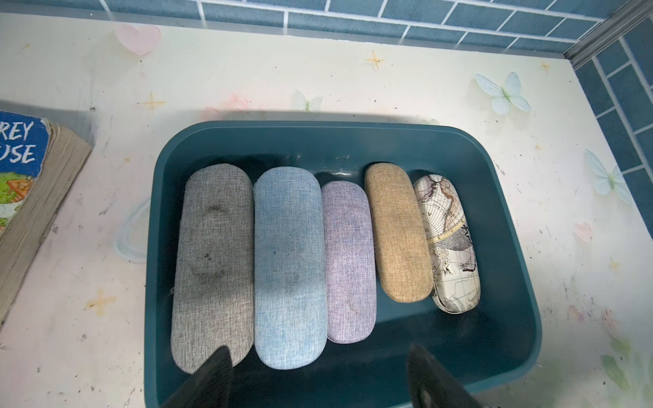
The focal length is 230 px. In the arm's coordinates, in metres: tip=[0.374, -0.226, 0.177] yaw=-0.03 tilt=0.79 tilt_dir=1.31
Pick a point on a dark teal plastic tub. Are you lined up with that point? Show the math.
Dark teal plastic tub: pixel (495, 198)
Spot straight below the gripper: (294, 320)
Offset right in the image ~ 0.220 m
Offset up in the image ~ 0.112 m
Image right, in the arm's axes = (cos(yaw), sin(yaw)) = (cos(-0.03), sin(-0.03)) = (1.000, -0.030)
Image up, in the arm's axes = (-sin(yaw), cos(yaw)) = (0.030, 1.000)
Move = offset right * image right + offset up * image up = 0.220 * (1.000, -0.030) + 0.112 * (0.030, 1.000) = (0.223, 0.105) m
New position = tip + move = (0.374, -0.226) + (0.223, 0.105) = (0.597, -0.121) m
Length of the move = sqrt(0.223**2 + 0.105**2) = 0.246 m
Lined up (within 0.02 m)? 0.246 >= 0.02, so no
